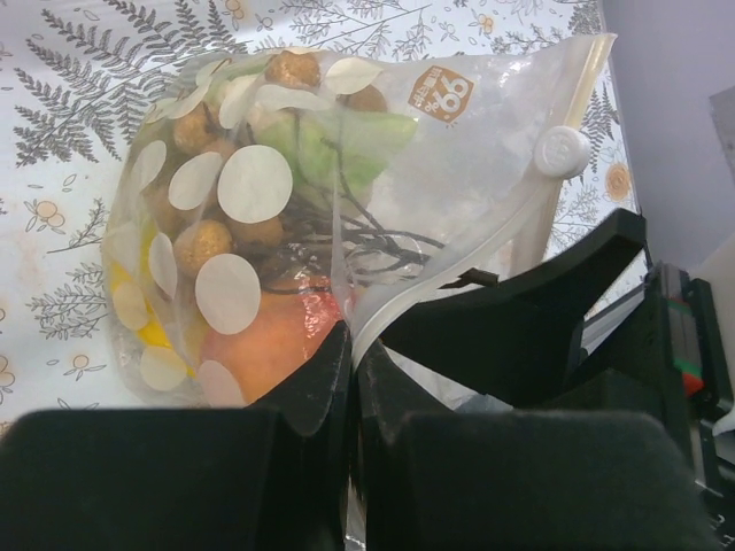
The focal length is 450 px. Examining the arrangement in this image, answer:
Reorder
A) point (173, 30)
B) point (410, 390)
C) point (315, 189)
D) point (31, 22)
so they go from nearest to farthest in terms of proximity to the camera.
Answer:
point (410, 390) < point (315, 189) < point (31, 22) < point (173, 30)

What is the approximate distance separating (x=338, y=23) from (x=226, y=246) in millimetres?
246

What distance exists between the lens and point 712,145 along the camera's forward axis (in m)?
0.458

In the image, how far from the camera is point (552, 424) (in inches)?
1.29

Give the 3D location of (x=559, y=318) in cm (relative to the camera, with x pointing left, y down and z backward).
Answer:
(-7.6, 1.5, -17.0)

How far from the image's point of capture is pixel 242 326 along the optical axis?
0.161m

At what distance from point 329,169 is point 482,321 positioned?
85 mm

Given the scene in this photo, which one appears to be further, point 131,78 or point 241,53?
point 241,53

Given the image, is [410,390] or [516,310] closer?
[410,390]

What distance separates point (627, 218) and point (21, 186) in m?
0.306

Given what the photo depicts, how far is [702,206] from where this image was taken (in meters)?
0.491

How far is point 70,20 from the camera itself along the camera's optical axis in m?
0.261

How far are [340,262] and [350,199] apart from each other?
0.077ft

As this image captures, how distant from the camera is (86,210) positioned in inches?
10.71

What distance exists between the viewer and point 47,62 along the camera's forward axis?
25.8 cm

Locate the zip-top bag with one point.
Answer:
(459, 172)

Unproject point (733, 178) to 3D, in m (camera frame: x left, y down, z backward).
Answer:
(-0.384, -0.104, -0.457)

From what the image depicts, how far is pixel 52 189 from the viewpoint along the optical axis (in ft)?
0.865
